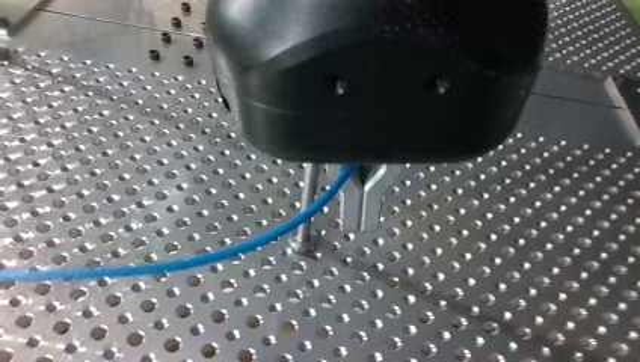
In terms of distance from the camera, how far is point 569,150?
398mm

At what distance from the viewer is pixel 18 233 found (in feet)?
0.92

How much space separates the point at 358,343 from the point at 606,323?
15.9 centimetres

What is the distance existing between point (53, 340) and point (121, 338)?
1.33 inches

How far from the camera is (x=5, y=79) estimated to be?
372mm

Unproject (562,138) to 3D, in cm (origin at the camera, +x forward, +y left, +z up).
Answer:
(40.8, -21.1, 4.7)

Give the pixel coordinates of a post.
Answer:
(308, 204)

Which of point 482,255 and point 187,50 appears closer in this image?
point 482,255

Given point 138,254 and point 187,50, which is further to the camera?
point 187,50

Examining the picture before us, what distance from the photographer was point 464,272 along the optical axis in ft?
0.98

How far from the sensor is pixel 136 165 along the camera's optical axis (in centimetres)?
32.8

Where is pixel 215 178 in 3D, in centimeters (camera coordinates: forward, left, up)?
(32.8, 7.8, 0.9)

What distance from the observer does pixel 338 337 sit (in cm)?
26.0

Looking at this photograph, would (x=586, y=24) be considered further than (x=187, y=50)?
Yes

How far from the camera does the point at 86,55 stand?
0.41 metres

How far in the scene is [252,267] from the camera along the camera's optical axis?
28.3 centimetres

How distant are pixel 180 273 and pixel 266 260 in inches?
2.05

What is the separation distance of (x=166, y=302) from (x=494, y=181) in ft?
0.83
